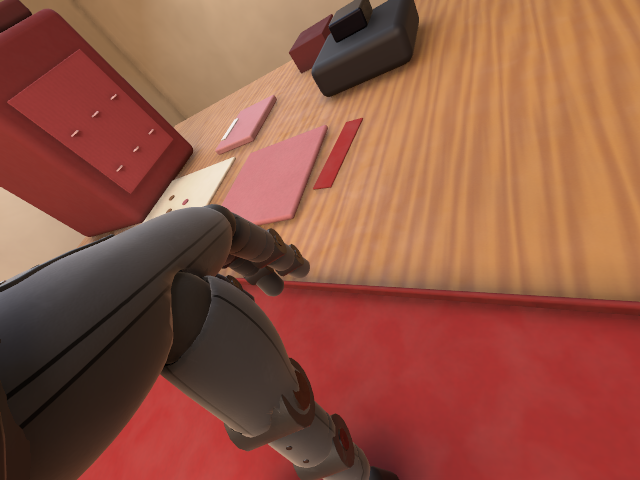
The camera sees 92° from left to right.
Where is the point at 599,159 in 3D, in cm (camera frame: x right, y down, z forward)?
(27.6, -7.9, 30.5)

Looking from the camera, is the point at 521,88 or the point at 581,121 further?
the point at 521,88

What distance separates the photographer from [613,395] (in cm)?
19.9

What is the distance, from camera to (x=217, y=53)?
230.8 centimetres

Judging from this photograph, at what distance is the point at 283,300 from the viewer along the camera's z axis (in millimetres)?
407

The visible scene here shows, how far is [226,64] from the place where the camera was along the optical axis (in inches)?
93.03

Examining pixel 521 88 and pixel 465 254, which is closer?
pixel 465 254

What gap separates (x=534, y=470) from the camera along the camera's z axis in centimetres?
19.7

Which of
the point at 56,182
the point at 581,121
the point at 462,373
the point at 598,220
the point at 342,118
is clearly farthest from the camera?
the point at 56,182

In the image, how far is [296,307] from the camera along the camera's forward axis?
38.8 cm

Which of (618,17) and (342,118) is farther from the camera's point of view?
(342,118)

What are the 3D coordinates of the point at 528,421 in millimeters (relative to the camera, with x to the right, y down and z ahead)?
(143, 125, 213)

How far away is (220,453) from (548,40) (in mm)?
683

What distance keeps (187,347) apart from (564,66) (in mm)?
541

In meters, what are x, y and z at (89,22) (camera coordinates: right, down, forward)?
(-1.738, -1.640, 2.330)

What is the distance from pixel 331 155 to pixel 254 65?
2.149 meters

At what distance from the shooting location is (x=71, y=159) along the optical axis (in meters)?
0.763

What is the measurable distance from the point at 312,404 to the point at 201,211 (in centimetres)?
8.0

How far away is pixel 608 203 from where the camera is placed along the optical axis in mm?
277

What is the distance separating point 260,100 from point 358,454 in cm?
107.7

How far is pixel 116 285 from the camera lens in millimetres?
65

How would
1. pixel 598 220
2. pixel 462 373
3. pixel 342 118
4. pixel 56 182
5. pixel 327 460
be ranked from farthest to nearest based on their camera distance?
pixel 56 182
pixel 342 118
pixel 598 220
pixel 462 373
pixel 327 460

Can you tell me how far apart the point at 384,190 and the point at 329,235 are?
10.2 cm
